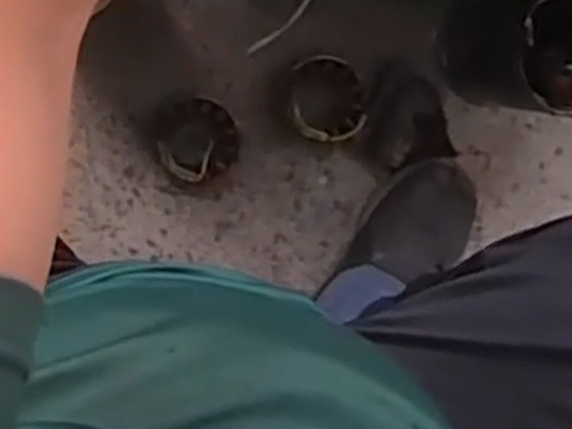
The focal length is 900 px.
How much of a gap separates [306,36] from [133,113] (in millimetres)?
191

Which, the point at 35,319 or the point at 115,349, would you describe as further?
the point at 115,349

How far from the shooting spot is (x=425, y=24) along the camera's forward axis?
0.929 metres

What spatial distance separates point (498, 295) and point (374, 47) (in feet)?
1.443

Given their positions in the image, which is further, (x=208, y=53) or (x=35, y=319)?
(x=208, y=53)

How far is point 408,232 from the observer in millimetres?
910

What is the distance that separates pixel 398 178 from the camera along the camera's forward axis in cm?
93.5

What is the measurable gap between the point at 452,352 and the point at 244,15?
0.449 metres

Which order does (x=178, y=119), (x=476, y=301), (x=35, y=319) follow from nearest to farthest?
(x=35, y=319), (x=476, y=301), (x=178, y=119)

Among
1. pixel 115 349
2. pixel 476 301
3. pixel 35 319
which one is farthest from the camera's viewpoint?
pixel 476 301

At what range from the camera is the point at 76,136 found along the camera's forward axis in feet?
2.895

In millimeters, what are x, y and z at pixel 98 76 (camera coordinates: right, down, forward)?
(-183, -135, 863)

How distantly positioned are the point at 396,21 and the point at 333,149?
0.146 m

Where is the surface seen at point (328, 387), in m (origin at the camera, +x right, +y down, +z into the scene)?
(0.020, 0.082, 0.442)

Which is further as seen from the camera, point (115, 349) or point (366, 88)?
point (366, 88)

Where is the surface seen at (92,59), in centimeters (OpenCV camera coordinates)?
(-18.8, -15.1, 85.6)

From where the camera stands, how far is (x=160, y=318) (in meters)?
0.447

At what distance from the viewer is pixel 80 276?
0.517 m

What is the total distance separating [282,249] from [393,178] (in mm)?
136

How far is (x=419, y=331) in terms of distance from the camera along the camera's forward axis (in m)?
0.549

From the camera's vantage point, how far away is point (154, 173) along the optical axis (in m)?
0.900

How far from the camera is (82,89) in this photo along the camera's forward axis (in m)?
0.866

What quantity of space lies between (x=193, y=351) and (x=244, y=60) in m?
0.509
